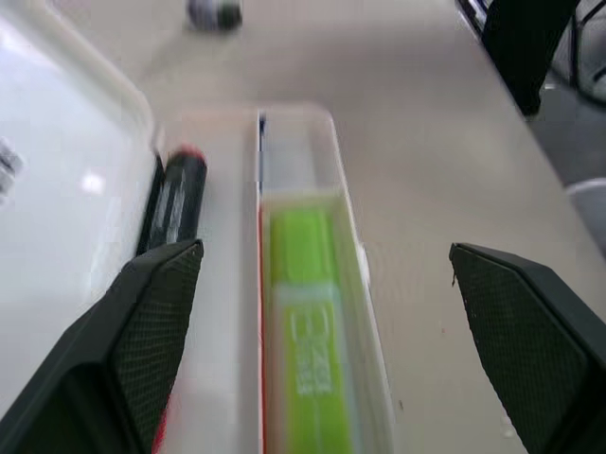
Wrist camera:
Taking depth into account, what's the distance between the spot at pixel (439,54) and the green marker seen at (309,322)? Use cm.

Roughly 22.9 centimeters

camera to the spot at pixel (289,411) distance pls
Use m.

Roughly 0.114 meters

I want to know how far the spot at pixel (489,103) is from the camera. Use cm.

Roughly 22.9 centimeters

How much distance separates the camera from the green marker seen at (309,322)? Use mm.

Roughly 131 millimeters

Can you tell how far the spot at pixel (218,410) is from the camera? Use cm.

Roughly 12.3 centimeters

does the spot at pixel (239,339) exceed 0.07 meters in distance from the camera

Yes

